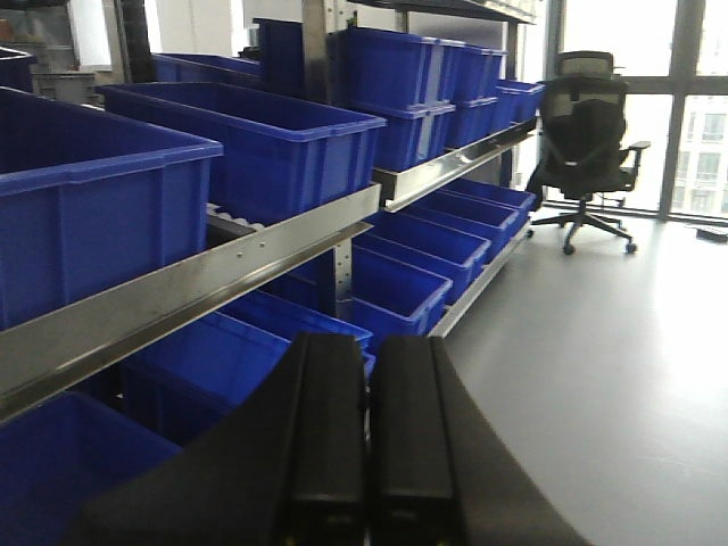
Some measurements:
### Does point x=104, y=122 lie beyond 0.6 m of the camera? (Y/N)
Y

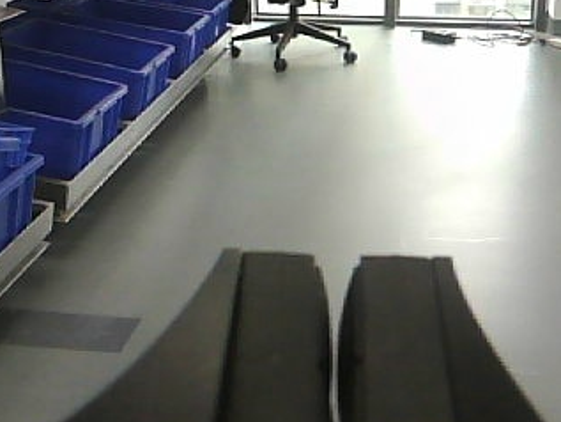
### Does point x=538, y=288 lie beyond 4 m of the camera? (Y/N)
N

